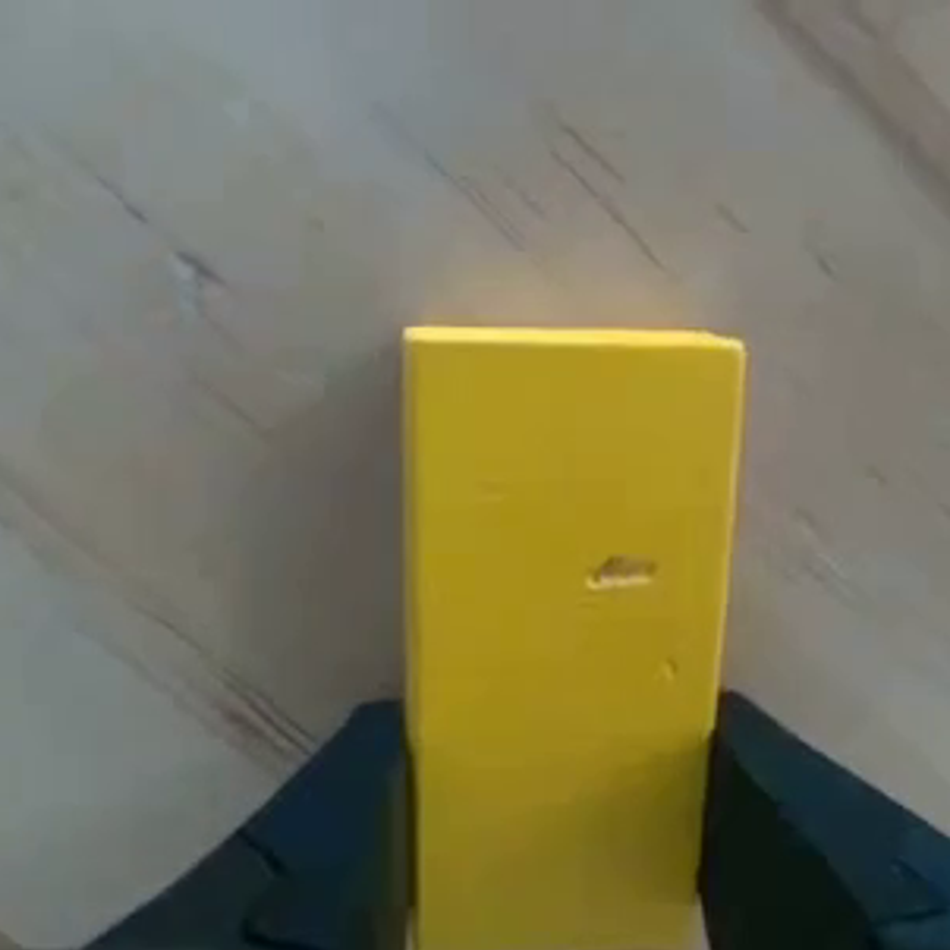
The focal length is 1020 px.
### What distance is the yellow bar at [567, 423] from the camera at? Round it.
approximately 0.08 m

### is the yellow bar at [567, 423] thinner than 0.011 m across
no

